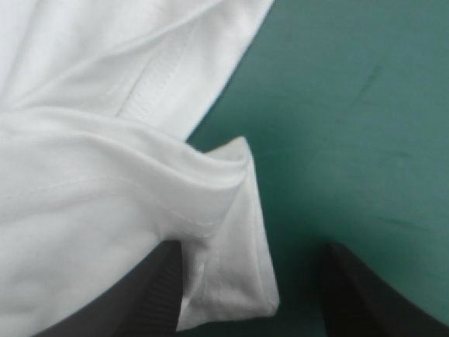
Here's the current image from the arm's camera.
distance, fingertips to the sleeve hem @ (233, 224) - 1.5 cm
